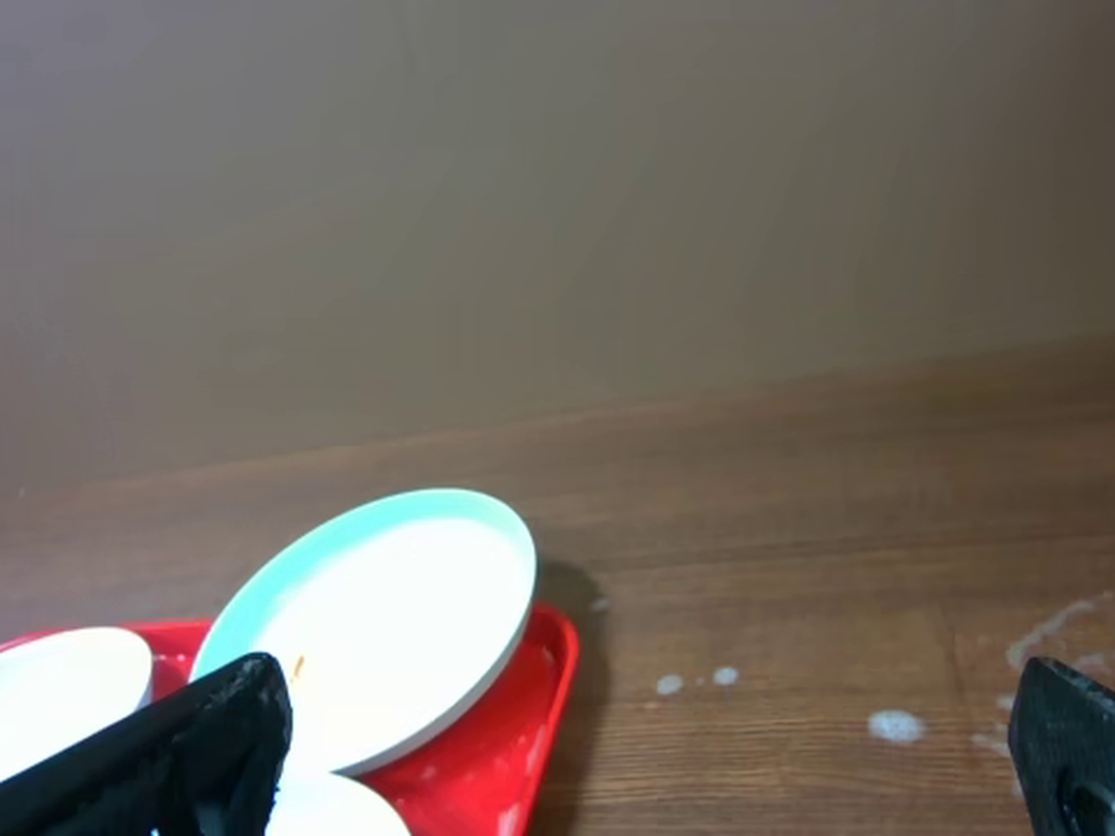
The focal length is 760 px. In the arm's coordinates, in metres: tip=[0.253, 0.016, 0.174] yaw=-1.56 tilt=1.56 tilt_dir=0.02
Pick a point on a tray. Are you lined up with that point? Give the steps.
Tray: pixel (458, 788)
Going straight down, the gripper lands: below the image
Error right in the image ≈ -0.120 m
Error up in the image ≈ 0.147 m
Image right, in the arm's axes = (cos(yaw), sin(yaw)) = (cos(-1.56), sin(-1.56)) = (0.011, -1.000)
Image up, in the arm's axes = (-sin(yaw), cos(yaw)) = (1.000, 0.011)
Move = error right · image right + error up · image up = -0.120 · (0.011, -1.000) + 0.147 · (1.000, 0.011) = (0.146, 0.122) m
Goal = tip + move = (0.253, 0.016) + (0.146, 0.122) = (0.399, 0.138) m
Distance to move = √(0.146² + 0.122²) = 0.190 m
Lined up (within 0.02 m)? 0.190 ≥ 0.02, so no
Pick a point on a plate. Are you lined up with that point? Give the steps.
Plate: pixel (386, 604)
Going straight down, the gripper lands: below the image
Error right in the image ≈ -0.187 m
Error up in the image ≈ 0.264 m
Image right, in the arm's axes = (cos(yaw), sin(yaw)) = (cos(-1.56), sin(-1.56)) = (0.011, -1.000)
Image up, in the arm's axes = (-sin(yaw), cos(yaw)) = (1.000, 0.011)
Move = error right · image right + error up · image up = -0.187 · (0.011, -1.000) + 0.264 · (1.000, 0.011) = (0.262, 0.190) m
Goal = tip + move = (0.253, 0.016) + (0.262, 0.190) = (0.515, 0.206) m
Distance to move = √(0.262² + 0.190²) = 0.324 m
Lined up (within 0.02 m)? 0.324 ≥ 0.02, so no
